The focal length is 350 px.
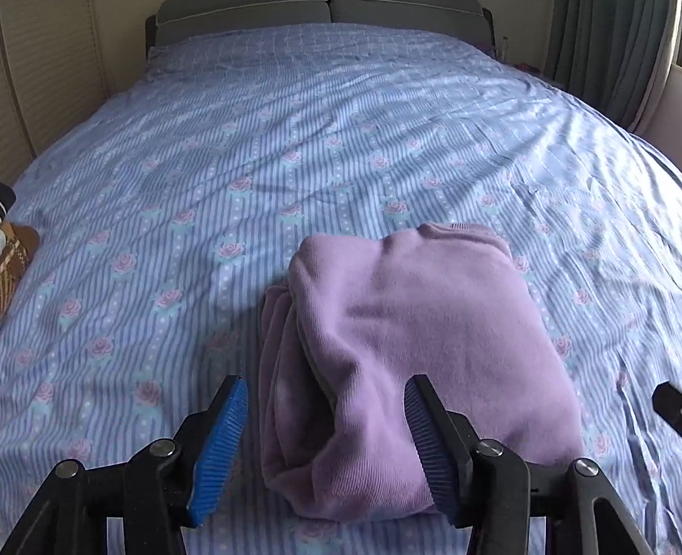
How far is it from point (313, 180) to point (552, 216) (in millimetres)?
273

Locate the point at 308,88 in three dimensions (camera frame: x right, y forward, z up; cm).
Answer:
(-6.1, 61.0, 37.2)

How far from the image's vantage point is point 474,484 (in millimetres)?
63

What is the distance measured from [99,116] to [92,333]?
30.39 inches

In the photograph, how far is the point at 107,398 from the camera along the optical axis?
0.189 meters

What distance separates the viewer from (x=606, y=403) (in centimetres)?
20.1

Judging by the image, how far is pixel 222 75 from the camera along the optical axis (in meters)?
0.831

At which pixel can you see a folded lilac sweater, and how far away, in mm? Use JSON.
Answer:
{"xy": [414, 340], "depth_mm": 170}

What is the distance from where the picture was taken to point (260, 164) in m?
0.379

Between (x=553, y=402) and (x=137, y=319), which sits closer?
(x=553, y=402)

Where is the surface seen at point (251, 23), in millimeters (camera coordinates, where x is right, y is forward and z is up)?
(-409, 1303, 1234)

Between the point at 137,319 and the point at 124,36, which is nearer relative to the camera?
the point at 137,319

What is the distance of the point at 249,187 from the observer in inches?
13.08

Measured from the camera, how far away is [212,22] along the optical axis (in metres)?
1.273

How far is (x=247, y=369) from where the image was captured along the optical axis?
0.213 meters

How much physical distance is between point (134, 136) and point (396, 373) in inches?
23.32

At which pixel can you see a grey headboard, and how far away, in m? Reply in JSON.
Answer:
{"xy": [318, 6], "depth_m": 1.352}

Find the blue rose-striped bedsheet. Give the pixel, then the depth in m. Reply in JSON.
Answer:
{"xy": [273, 147], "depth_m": 0.417}

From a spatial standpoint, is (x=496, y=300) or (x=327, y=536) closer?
(x=327, y=536)

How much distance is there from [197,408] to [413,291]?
0.150 metres
